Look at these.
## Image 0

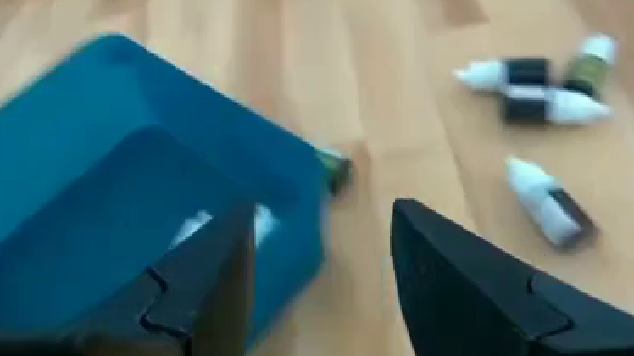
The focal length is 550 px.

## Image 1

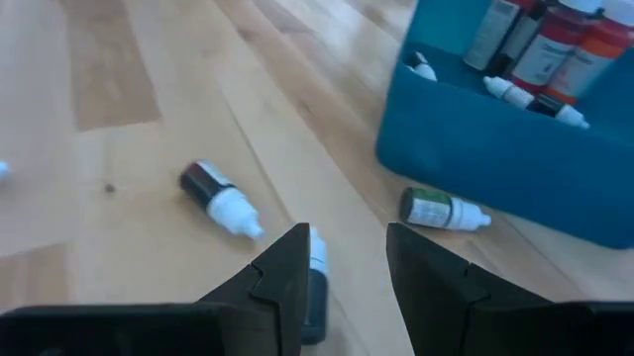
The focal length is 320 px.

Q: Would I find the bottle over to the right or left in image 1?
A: Left.
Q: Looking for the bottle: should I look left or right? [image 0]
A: Right.
